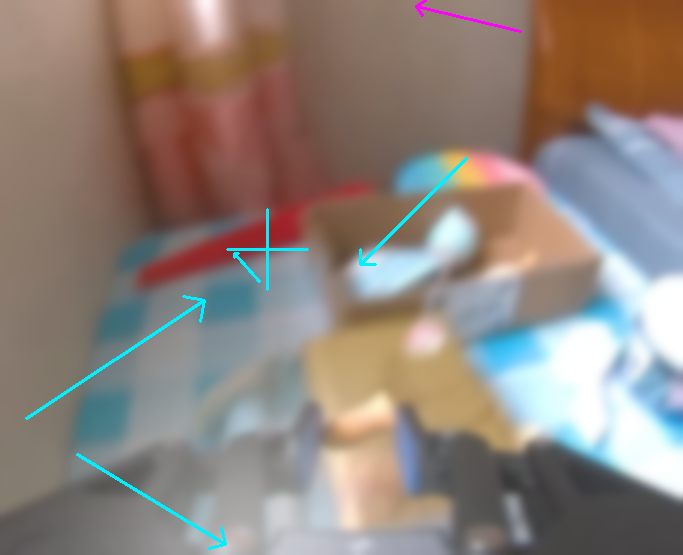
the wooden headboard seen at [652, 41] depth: 92 centimetres
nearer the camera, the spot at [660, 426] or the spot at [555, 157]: the spot at [660, 426]
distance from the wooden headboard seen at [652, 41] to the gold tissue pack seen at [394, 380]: 141 centimetres
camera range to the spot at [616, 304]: 35 centimetres
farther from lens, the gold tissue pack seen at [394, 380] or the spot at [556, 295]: the spot at [556, 295]
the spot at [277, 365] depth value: 29 centimetres
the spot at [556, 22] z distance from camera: 88 centimetres
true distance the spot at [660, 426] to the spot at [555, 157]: 92 centimetres
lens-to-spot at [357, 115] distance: 111 centimetres
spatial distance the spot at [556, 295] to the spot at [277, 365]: 22 centimetres
